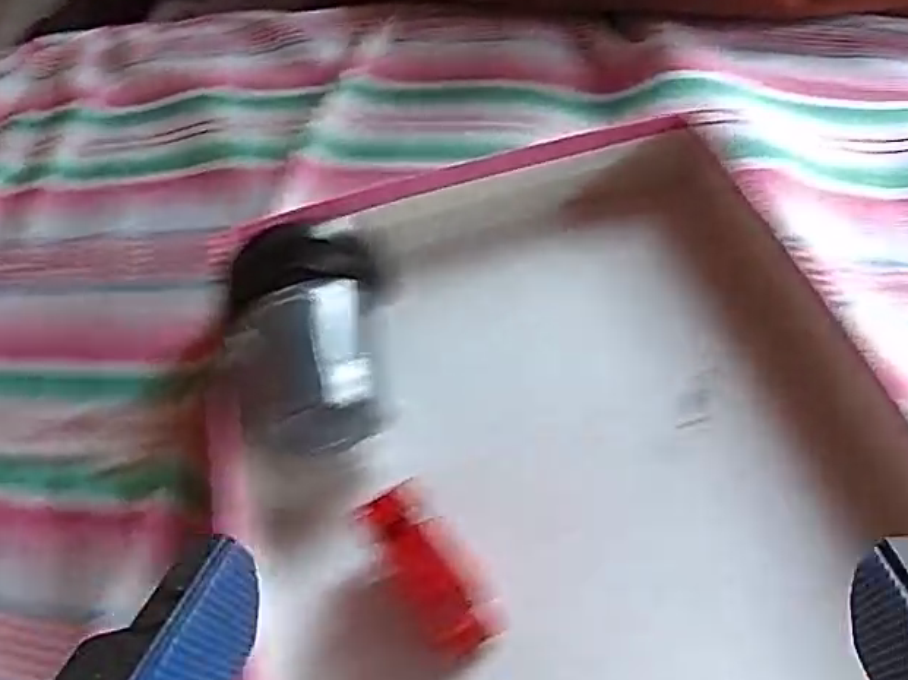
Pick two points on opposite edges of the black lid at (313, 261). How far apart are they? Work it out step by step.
True size ≈ 4.6 cm
Edge pixels: (229, 274), (370, 253)
Size in pixels = sqrt((370 - 229)^2 + (274 - 253)^2) = 143 px
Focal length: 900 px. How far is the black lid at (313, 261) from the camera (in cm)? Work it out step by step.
Depth = focal length * true size / size in pixels = 900 * 4.6 / 143 = 29.0 cm
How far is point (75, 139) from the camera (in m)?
0.434
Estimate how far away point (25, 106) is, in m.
0.465
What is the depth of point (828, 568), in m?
0.236
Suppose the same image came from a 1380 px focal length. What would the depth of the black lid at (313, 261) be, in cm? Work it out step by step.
Depth = focal length * true size / size in pixels = 1380 * 4.6 / 143 = 44.4 cm
